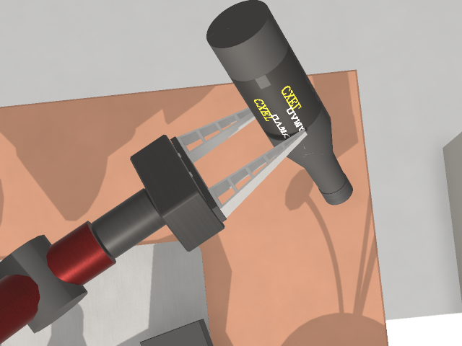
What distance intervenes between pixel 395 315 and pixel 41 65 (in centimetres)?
78.6

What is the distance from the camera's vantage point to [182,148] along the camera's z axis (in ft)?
3.39

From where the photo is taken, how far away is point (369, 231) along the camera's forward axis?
1107 millimetres

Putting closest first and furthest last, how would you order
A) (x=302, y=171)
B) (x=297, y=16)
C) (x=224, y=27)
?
(x=224, y=27)
(x=302, y=171)
(x=297, y=16)

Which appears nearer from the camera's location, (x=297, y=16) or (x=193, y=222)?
(x=193, y=222)

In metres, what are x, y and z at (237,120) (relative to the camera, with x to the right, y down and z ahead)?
(0.007, -0.050, 1.034)

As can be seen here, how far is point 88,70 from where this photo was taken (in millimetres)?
2001

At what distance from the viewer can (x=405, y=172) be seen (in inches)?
77.19

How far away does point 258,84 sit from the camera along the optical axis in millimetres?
946

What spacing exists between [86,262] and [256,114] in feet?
0.67

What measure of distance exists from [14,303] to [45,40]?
112.2 centimetres

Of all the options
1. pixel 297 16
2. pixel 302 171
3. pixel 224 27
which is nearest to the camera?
pixel 224 27

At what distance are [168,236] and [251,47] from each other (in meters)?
0.27

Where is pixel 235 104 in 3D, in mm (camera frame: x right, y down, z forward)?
(5, -71, 1126)

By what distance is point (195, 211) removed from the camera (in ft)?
3.16

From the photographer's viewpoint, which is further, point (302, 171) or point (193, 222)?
point (302, 171)

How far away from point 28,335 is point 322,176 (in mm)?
340

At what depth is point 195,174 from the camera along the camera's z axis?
99.9cm

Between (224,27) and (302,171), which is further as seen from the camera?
(302,171)

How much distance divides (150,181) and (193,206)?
57 mm

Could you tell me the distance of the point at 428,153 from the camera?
77.29 inches

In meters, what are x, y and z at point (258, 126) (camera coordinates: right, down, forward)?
(0.028, -0.048, 1.123)

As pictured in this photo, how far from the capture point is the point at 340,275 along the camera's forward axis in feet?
3.62
